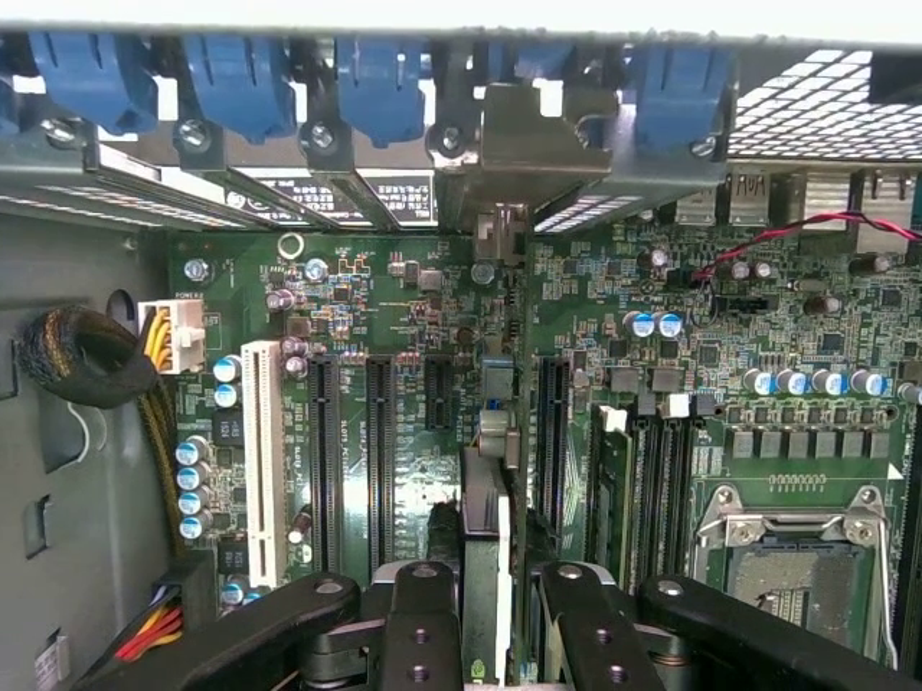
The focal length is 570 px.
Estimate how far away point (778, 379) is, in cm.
20.6
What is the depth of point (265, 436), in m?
0.20
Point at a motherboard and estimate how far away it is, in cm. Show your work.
Position in the image: (718, 423)
Opposite edges: (177, 395), (912, 451)
Apparent size = √((912 - 177)² + (451 - 395)²) = 737 px
True size ≈ 27.4 cm
Depth = focal length × true size / apparent size = 570 × 27.4 / 737 = 21.2 cm
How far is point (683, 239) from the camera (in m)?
0.20
